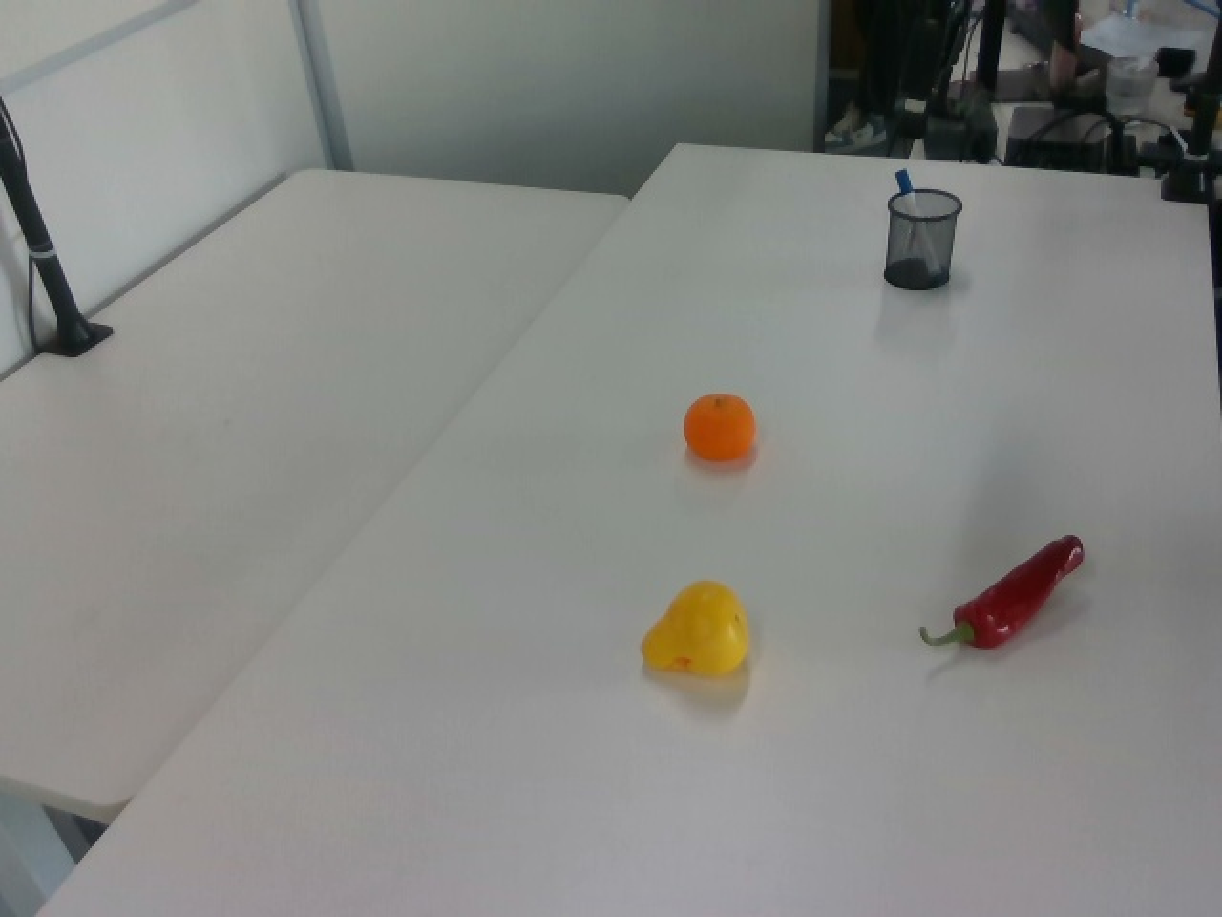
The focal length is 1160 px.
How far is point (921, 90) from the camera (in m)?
0.971
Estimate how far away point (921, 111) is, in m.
0.998
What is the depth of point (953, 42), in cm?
98.3
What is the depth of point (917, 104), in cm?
99.6
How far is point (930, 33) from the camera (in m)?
0.949
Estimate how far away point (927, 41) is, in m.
0.952
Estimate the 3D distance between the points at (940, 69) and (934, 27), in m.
0.047
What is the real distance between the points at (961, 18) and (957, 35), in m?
0.032
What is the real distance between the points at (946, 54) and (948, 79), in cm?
9.1
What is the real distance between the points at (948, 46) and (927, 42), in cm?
4.2
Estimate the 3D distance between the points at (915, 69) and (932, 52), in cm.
3.7
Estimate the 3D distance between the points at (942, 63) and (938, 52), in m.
0.034
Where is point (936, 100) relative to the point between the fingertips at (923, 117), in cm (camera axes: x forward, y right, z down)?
2.9, 2.0, -2.4
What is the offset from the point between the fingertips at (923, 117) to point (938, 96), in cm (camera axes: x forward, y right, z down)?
2.6, 2.1, -2.7
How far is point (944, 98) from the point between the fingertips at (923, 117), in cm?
4.4
